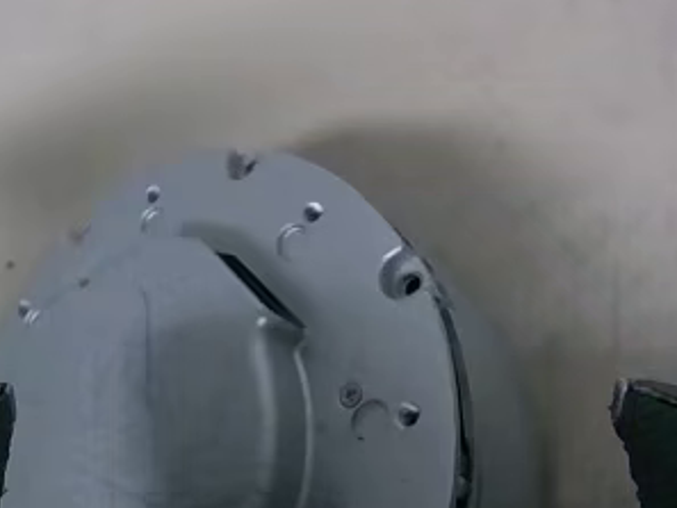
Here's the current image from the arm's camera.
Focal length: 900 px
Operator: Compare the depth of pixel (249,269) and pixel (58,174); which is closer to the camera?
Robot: pixel (249,269)
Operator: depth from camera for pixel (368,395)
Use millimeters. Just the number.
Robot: 110
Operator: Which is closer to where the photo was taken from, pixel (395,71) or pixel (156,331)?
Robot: pixel (156,331)
